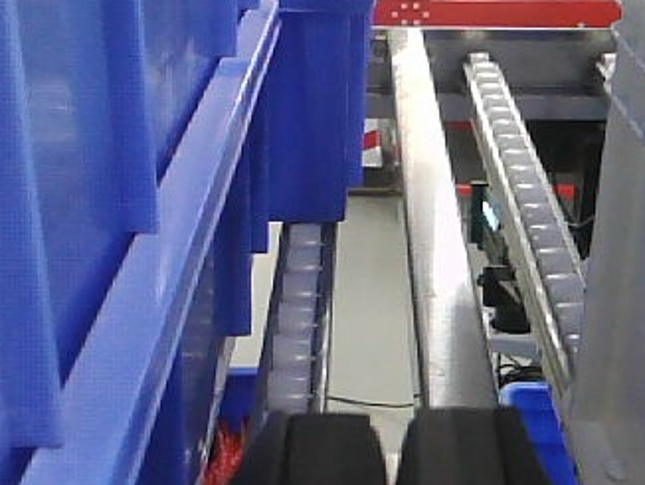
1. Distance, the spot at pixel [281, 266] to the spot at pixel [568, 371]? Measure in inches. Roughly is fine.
8 inches
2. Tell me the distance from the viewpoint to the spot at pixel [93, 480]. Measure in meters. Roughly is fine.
0.20 meters
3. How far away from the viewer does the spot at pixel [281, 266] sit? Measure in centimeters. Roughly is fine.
64 centimeters
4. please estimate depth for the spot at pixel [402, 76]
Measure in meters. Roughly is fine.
0.89 meters
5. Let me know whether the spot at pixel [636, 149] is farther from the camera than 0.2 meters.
yes
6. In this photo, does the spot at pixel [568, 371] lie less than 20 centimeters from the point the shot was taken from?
no
